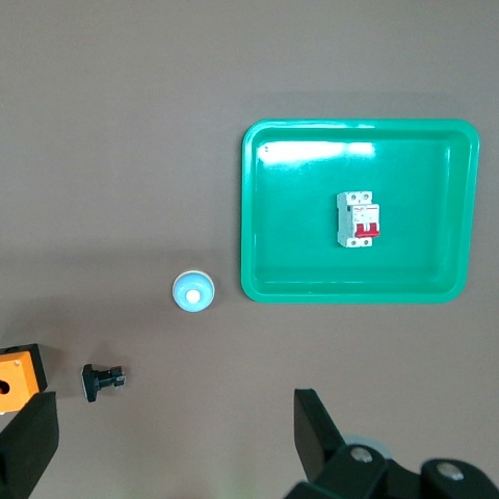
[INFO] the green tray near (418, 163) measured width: 32.8 cm.
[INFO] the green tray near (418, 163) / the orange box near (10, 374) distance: 66.9 cm.
